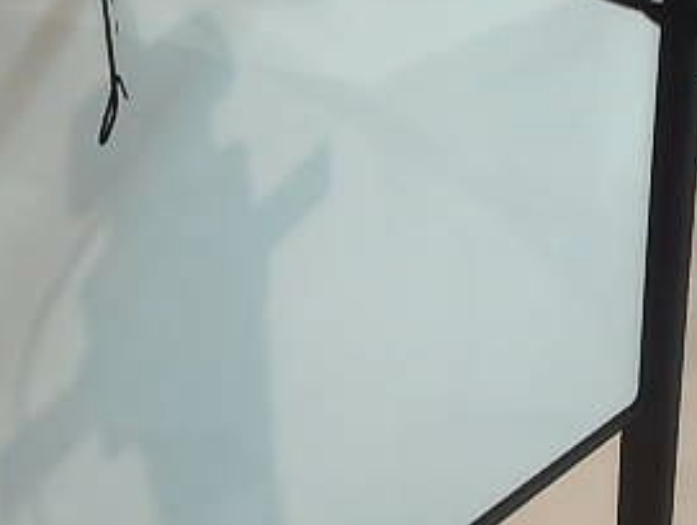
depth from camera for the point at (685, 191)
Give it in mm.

830 millimetres.

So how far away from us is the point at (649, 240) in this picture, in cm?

84.2 centimetres, roughly.

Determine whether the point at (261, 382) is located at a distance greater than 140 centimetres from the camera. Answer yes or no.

No.

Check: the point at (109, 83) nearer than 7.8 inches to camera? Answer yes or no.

No.

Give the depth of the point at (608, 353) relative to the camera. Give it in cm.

84.7 centimetres, roughly.

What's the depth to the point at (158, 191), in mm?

The camera is 510 millimetres from the point at (158, 191).

